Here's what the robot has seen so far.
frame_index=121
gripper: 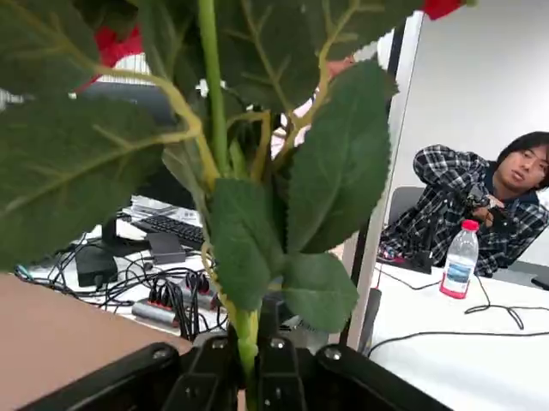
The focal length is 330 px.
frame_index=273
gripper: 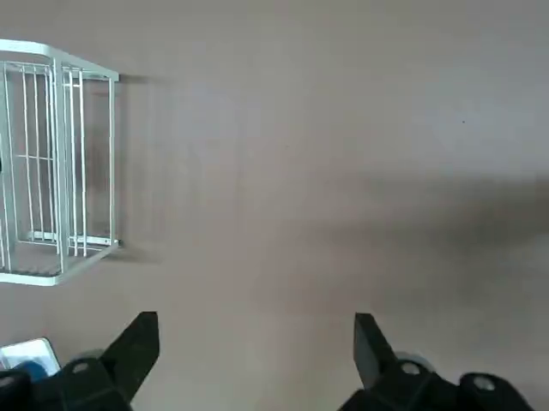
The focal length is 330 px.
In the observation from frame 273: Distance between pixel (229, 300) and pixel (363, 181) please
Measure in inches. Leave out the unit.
13.3
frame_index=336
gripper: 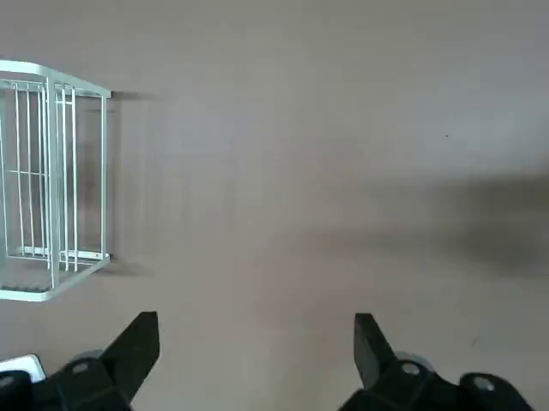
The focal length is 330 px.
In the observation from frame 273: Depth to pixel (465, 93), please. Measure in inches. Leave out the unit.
21.6
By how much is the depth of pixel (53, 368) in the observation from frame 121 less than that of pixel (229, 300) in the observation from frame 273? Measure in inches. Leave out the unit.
5.5
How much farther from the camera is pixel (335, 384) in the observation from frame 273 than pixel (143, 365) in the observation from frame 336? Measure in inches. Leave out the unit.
21.2
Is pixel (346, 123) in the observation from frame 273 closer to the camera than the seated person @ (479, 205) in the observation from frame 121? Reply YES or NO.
YES
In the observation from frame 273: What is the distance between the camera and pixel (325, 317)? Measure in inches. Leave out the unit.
25.1
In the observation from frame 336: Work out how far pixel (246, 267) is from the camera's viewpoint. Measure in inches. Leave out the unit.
24.6
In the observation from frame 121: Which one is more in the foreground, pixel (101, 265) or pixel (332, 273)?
pixel (332, 273)
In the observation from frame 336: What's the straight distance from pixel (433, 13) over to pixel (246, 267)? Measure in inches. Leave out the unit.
21.4
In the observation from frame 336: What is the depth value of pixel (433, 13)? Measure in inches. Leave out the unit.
21.5
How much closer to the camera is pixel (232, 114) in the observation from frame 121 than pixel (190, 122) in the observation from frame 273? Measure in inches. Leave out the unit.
19.3
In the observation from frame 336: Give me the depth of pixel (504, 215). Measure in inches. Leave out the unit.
23.5
